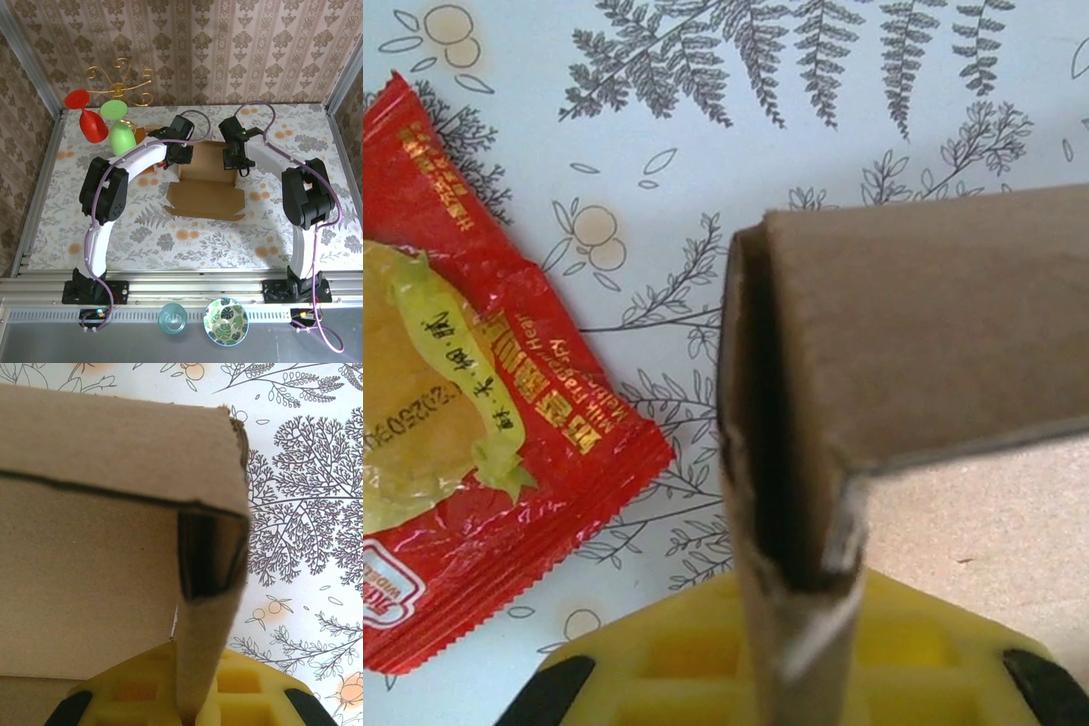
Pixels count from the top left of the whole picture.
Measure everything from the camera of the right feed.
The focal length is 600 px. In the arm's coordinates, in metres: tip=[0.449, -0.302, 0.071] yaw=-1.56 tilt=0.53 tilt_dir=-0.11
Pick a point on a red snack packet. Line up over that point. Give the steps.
Red snack packet: pixel (447, 399)
Going straight down, the gripper lands at: (783, 529)
Offset right in the picture: about -0.073 m
Offset up in the picture: about 0.031 m
Picture right, in the arm's axes = (cos(yaw), sin(yaw)) = (cos(-1.56), sin(-1.56)) = (0.011, -1.000)
Picture up, in the arm's axes = (-sin(yaw), cos(yaw)) = (1.000, 0.011)
Move = offset right * picture right + offset up * picture up = -0.073 * (0.011, -1.000) + 0.031 * (1.000, 0.011) = (0.030, 0.073) m
New position = tip + move = (0.449, -0.302) + (0.030, 0.073) = (0.479, -0.229) m
Length of the move = sqrt(0.030^2 + 0.073^2) = 0.079 m
Lined up already (within 0.02 m)? 0.079 >= 0.02, so no
